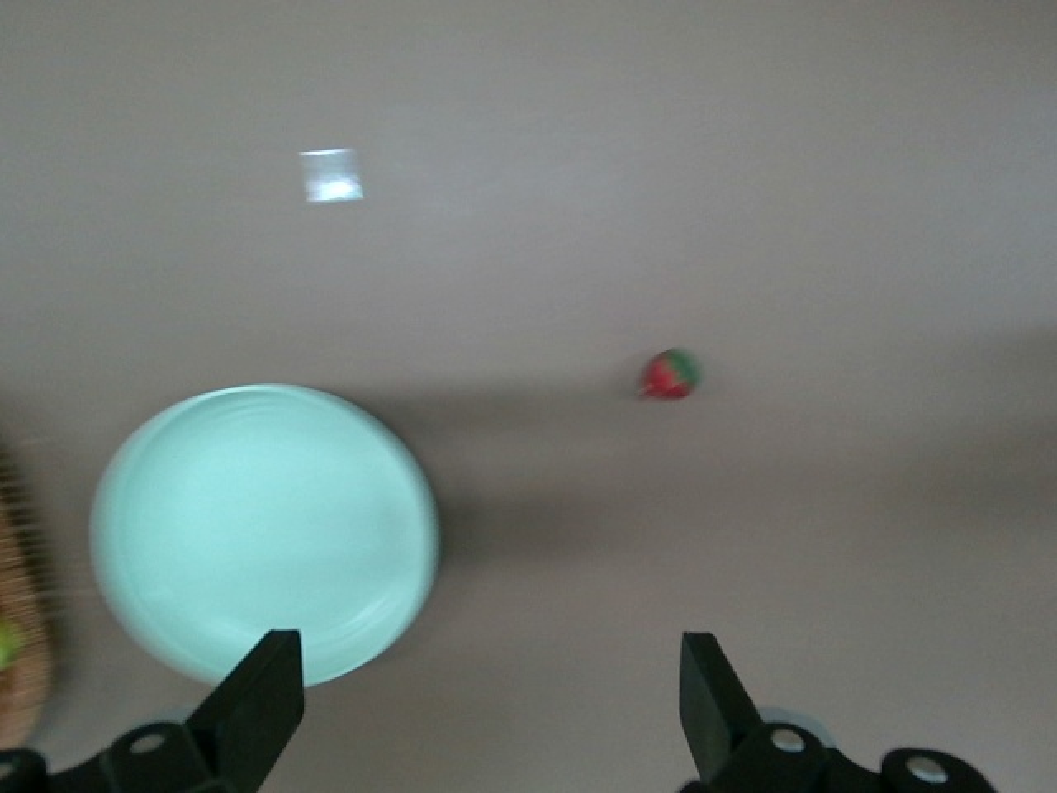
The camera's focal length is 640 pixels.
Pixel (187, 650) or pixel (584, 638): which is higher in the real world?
Pixel (187, 650) is higher.
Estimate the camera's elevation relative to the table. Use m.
It's 0.405 m up.
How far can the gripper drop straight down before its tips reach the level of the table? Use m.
The drop is 0.255 m.
